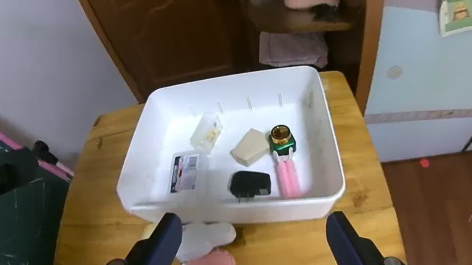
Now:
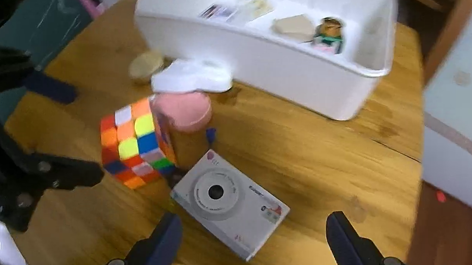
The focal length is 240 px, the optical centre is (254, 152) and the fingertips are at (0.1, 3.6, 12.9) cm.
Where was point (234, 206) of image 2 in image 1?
out of view
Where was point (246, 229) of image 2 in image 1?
out of view
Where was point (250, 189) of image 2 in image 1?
out of view
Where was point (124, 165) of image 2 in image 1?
out of view
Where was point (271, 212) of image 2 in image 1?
out of view
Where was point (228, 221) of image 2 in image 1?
out of view
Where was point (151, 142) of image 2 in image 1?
out of view
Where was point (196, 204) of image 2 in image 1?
out of view
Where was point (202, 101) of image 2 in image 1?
[225, 257]
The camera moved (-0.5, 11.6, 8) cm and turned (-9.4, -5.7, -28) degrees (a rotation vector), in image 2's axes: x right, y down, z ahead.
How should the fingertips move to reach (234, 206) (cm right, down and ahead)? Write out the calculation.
Match in image 1: out of view, so can't triangulate
Estimated depth ≈ 18.8 cm
Right of the camera = (x − centre x) × depth / focal length = (234 − 254) × 18.8 / 240 = -1.6 cm
Down from the camera = (y − centre y) × depth / focal length = (206 − 152) × 18.8 / 240 = 4.2 cm
Offset = (right, down, depth) − fingertips = (-1.6, 4.2, 18.8) − (0.1, 3.6, 12.9) = (-1.7, 0.6, 5.9) cm
If I closed now, would that point be between the fingertips? no
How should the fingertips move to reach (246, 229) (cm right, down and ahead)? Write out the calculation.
Match in image 1: out of view, so can't triangulate
Estimated depth ≈ 18.1 cm
Right of the camera ≈ -0.6 cm
Down from the camera ≈ 6.0 cm
Offset = (right, down, depth) − fingertips = (-0.6, 6.0, 18.1) − (0.1, 3.6, 12.9) = (-0.7, 2.4, 5.2) cm
If I closed now, would that point be between the fingertips? no
